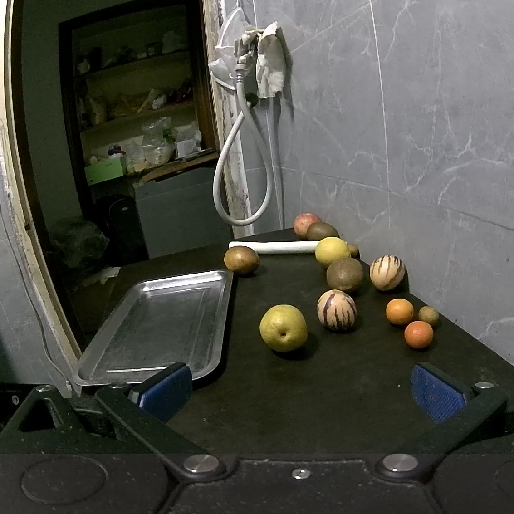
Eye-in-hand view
Gust hitting the empty steel tray near (x=162, y=325) on its centre-facing side: would it move right or left in the photo?
[1] right [2] left
Answer:
[2]
To stretch a string straight from the camera to one object, which needs the shorter string, the red apple or the green pear?
[1] the green pear [2] the red apple
Answer:
[1]
Would a depth camera at this viewpoint give the red apple a lesser depth reading than the green pear?
[1] yes [2] no
Answer:
[2]
